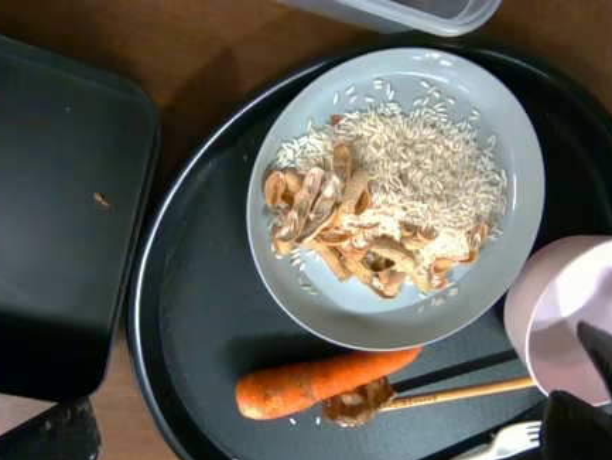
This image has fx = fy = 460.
Query: The brown scrap — how far ahead of the fingertips along the approach axis? A rough figure will do.
Result: 17 centimetres
Query: In this picture, the brown scrap is left of the gripper or right?
Result: right
